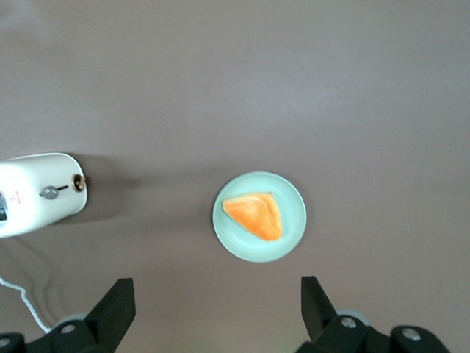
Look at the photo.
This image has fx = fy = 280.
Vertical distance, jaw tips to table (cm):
46.5
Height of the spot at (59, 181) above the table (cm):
9.1
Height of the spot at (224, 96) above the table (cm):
0.0
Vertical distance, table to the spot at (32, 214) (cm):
15.9
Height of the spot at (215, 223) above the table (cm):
2.2
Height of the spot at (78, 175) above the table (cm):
3.8
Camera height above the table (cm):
60.9
